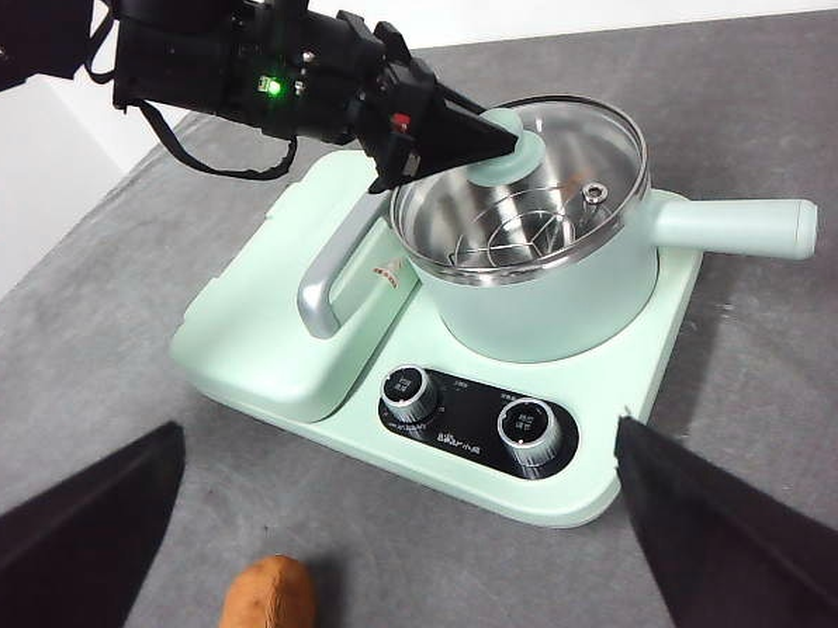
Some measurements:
Operator: Quick one: lateral offset from the jaws to the potato seen at (272, 593)?
Robot: left: 0.075 metres
Operator: On the wrist camera, does the arm need to shift up or down to be pointed dead at the potato seen at (272, 593)?
Robot: down
Operator: Estimate depth: the potato seen at (272, 593).
Robot: about 0.372 metres
